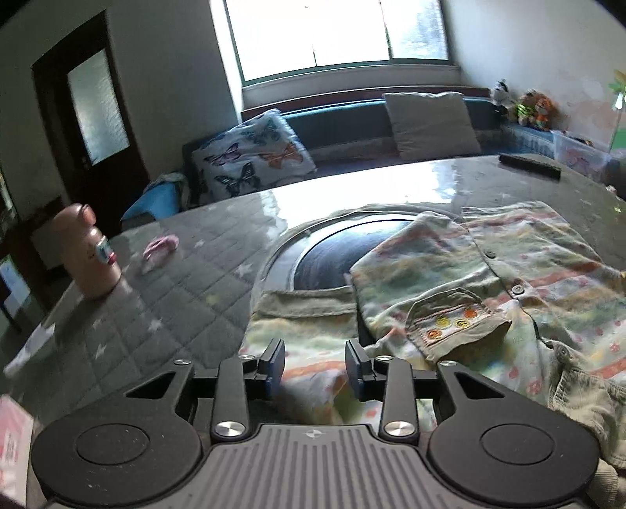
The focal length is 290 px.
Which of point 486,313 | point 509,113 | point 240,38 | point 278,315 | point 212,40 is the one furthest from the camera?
point 240,38

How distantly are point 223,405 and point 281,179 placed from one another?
5.123ft

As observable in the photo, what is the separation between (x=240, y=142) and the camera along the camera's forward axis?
1515mm

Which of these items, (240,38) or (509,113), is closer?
(509,113)

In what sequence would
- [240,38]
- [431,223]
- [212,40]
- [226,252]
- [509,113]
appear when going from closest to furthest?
1. [431,223]
2. [226,252]
3. [212,40]
4. [509,113]
5. [240,38]

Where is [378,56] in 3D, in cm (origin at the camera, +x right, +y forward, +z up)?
(57.8, 209.6, 203.8)

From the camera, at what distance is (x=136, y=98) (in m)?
1.47

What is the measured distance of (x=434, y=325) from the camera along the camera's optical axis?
234 millimetres

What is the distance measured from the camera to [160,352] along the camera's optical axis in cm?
26.4

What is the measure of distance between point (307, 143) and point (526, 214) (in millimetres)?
1614

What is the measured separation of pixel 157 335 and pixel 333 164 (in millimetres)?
1633

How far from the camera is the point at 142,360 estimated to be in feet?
0.85

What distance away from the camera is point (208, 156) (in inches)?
59.49

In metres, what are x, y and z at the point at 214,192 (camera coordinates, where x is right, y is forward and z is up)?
(-0.550, 1.461, 0.448)

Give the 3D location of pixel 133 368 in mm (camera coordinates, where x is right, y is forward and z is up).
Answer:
(-192, 249, -99)

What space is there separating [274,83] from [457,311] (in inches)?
99.13

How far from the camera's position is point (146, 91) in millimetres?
1461

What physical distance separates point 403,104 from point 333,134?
0.51 metres

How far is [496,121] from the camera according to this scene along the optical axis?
1.63m

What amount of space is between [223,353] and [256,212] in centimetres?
31.1

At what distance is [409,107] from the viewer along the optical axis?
5.152 feet

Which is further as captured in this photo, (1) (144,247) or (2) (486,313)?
(1) (144,247)

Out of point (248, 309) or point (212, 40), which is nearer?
point (248, 309)
